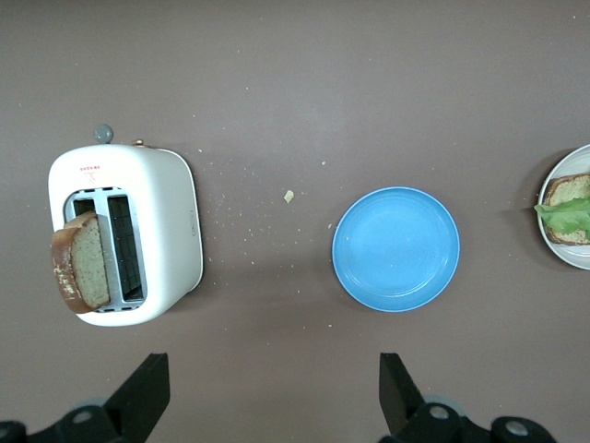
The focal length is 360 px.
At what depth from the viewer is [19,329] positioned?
0.610 m

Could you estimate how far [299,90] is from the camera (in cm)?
55.0

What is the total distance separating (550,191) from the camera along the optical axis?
54.2 cm

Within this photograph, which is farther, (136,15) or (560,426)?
(560,426)

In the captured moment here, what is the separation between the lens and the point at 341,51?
0.541 meters

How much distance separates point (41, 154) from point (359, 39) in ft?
1.756

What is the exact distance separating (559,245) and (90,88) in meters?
0.779

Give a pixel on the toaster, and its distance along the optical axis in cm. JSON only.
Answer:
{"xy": [162, 231], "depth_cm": 43.4}

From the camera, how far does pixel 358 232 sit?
57.0 cm

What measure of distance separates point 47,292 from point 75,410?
61.4 centimetres

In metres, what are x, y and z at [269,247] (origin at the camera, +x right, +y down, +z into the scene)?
(-0.046, 0.036, 0.583)

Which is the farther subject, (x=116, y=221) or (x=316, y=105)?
(x=316, y=105)

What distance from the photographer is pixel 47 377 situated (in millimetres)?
620

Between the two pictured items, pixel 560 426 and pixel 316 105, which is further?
pixel 560 426

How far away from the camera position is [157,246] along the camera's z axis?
1.398 feet

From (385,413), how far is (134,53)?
604mm

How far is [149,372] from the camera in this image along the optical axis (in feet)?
0.433

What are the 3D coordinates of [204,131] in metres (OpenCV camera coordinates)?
(-0.147, -0.148, 0.561)
